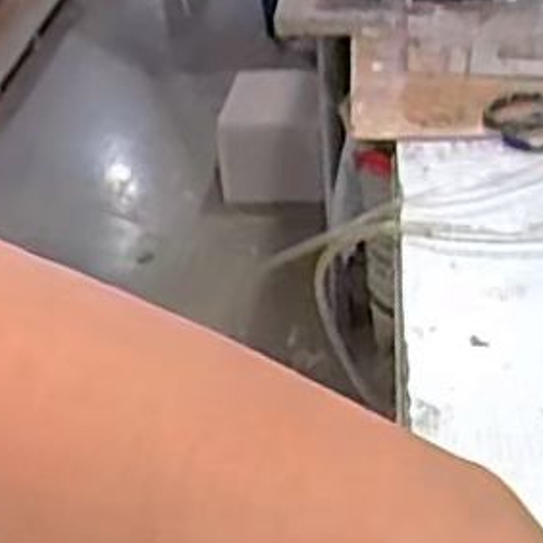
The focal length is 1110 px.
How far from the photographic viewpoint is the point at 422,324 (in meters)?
0.74

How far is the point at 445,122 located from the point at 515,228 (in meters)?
0.18

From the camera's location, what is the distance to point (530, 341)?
0.70 meters

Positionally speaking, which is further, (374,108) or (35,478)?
(374,108)

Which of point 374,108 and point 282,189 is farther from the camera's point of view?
point 282,189

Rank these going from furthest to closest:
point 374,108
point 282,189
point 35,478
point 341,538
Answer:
1. point 282,189
2. point 374,108
3. point 341,538
4. point 35,478

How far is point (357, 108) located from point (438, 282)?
28.0 centimetres

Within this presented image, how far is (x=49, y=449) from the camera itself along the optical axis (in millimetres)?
193

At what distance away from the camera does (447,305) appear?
2.476 ft

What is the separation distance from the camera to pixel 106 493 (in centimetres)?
20.0

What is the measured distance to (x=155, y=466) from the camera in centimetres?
20.4

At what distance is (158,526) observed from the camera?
0.20 metres

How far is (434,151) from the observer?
0.97 metres

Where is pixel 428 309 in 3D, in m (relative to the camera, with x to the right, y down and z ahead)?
(0.107, 0.026, 0.753)

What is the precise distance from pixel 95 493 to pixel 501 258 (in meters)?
0.64

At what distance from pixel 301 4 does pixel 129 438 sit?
44.16 inches

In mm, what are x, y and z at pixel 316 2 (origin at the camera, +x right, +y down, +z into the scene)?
(52, -302, 1258)

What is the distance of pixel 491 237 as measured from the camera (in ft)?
2.71

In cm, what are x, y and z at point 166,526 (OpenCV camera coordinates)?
(-1.9, 4.7, 20.5)

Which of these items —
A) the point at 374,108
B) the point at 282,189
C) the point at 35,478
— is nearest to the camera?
the point at 35,478

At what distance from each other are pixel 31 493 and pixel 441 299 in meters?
0.60

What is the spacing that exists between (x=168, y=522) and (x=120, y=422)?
0.83 inches
